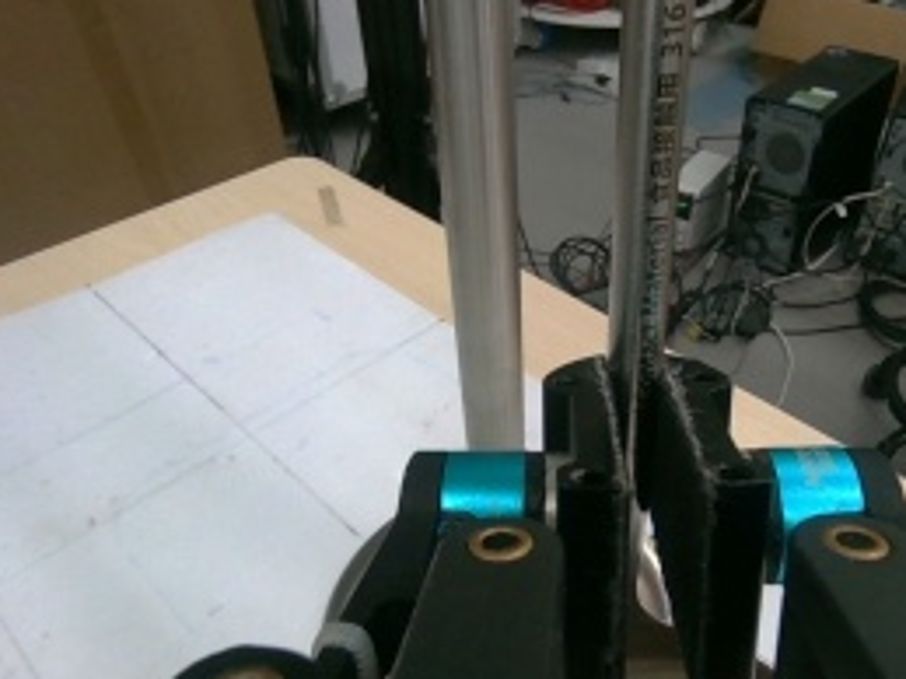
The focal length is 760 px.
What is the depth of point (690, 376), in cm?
10.0
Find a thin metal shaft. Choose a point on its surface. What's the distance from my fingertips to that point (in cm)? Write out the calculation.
Where the fingertips would meet: pixel (612, 439), depth: about 11.2 cm
Thin metal shaft: pixel (494, 397), depth: about 21.1 cm
Ahead = object depth - fingertip depth = 21.1 - 11.2 = 9.9 cm
Right of the fingertips: about -2.5 cm
Down from the fingertips: about -0.6 cm
Straight-line distance = sqrt(ahead^2 + right^2 + down^2) = sqrt(9.9^2 + (-2.5)^2 + (-0.6)^2) = 10.2 cm
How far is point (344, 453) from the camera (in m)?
0.375
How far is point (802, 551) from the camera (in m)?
0.068
